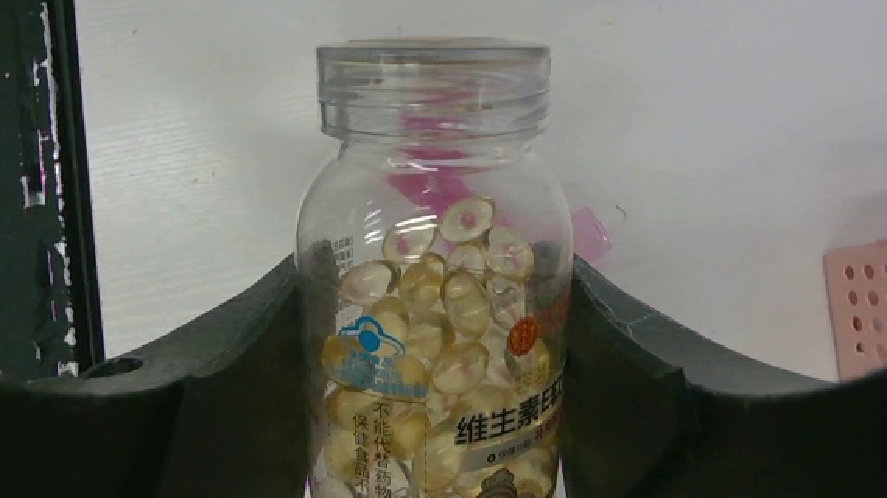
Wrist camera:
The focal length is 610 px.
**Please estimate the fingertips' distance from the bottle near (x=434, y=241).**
About 6.2cm

